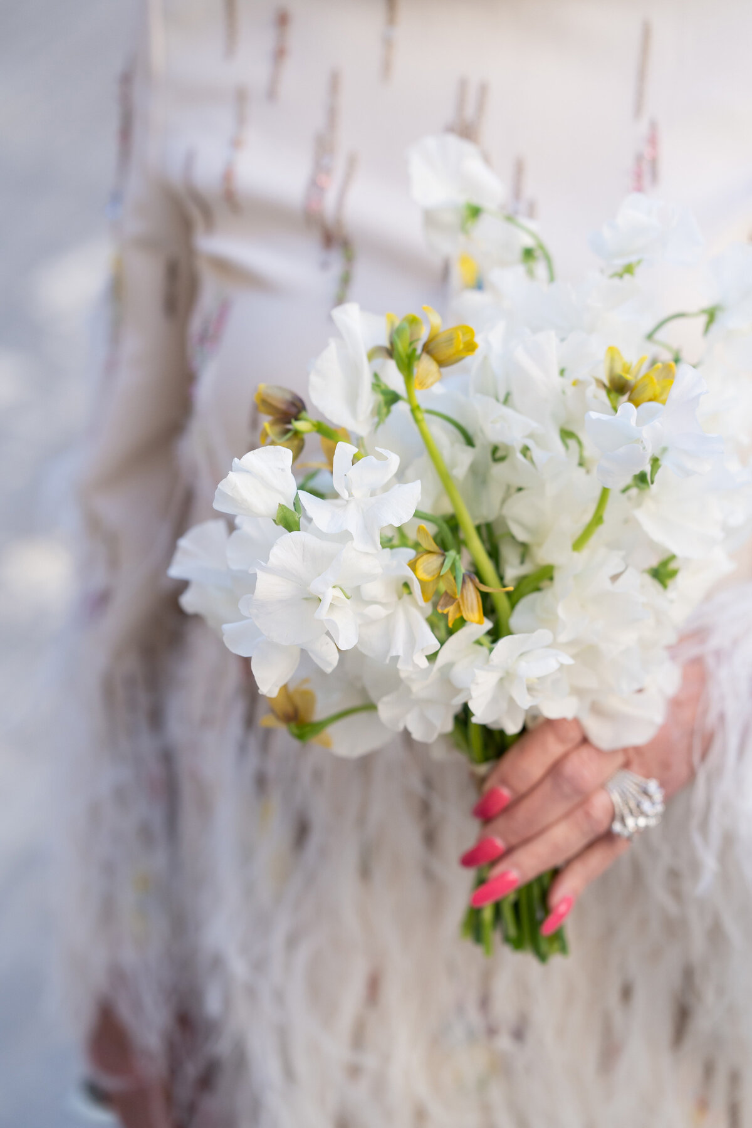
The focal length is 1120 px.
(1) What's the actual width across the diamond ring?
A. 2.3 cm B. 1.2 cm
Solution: A
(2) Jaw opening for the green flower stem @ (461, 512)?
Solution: 0.5 cm
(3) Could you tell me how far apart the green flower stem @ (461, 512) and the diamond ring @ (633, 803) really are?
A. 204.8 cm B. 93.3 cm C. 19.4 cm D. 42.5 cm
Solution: C
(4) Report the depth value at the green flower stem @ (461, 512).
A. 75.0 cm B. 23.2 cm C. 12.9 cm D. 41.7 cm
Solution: D
